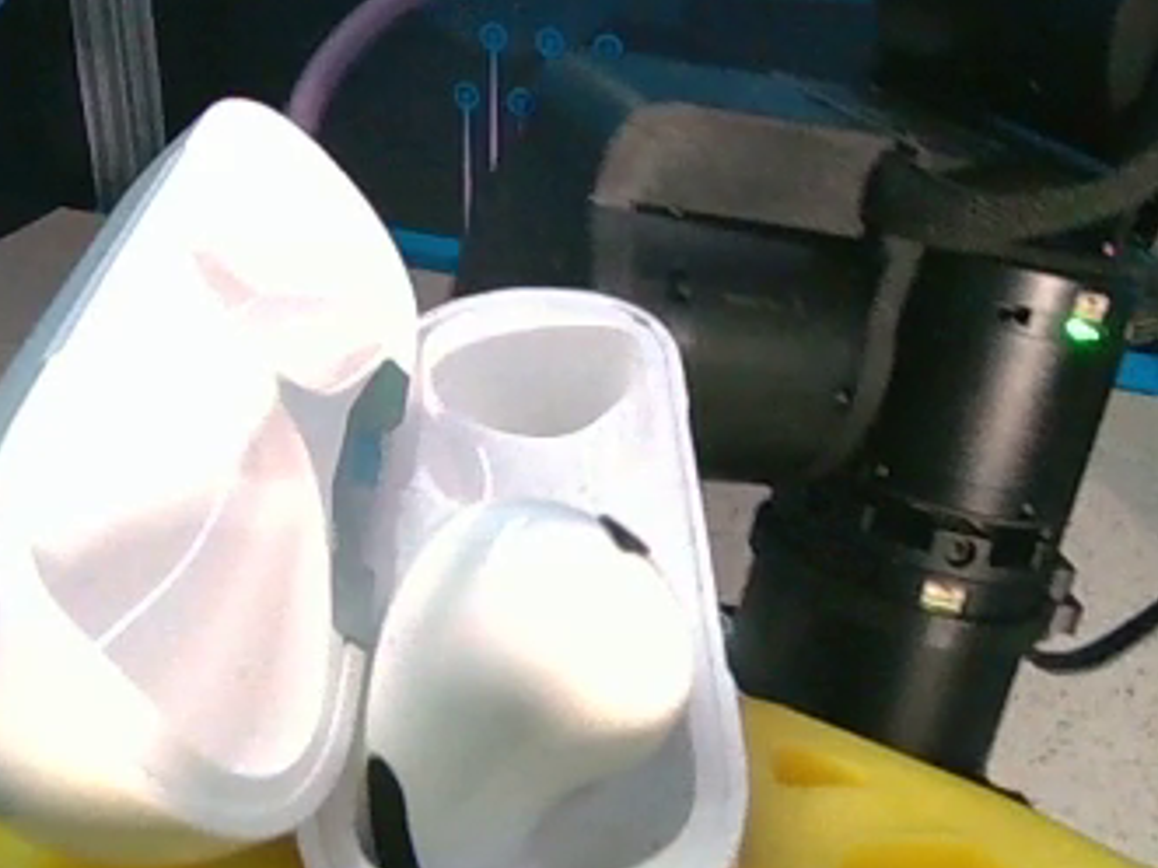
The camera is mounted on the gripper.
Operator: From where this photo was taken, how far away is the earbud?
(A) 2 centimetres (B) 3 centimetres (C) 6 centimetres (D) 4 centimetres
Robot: (C) 6 centimetres
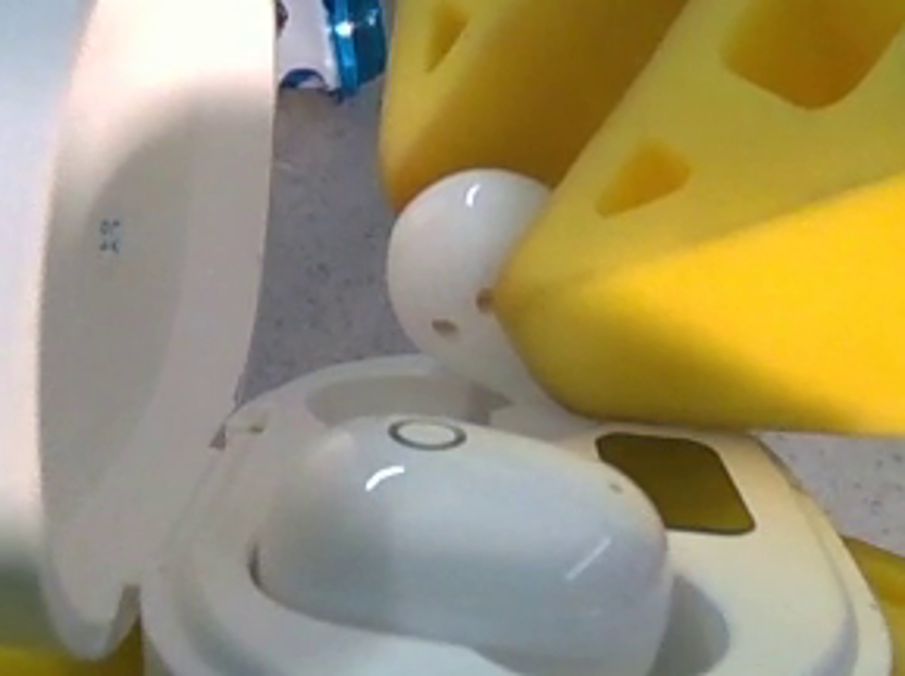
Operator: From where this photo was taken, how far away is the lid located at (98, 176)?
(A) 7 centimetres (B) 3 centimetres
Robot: (A) 7 centimetres
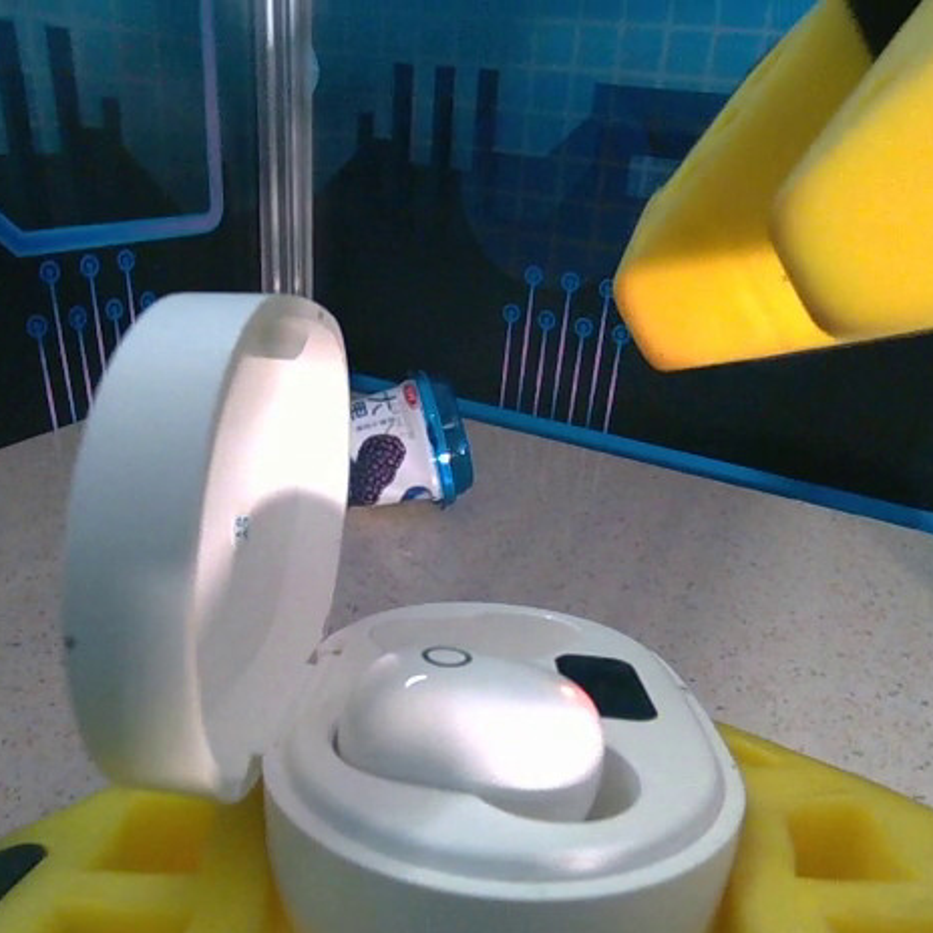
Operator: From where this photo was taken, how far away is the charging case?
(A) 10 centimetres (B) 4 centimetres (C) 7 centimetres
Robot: (B) 4 centimetres
